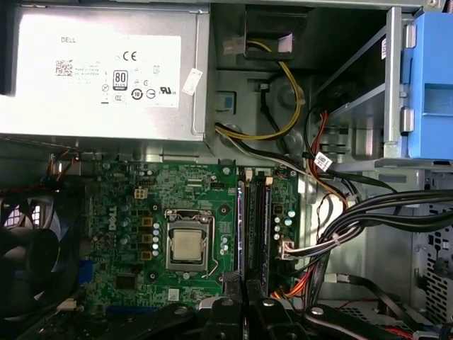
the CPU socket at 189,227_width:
2 inches
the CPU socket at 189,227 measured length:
3 inches
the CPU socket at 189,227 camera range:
12 inches
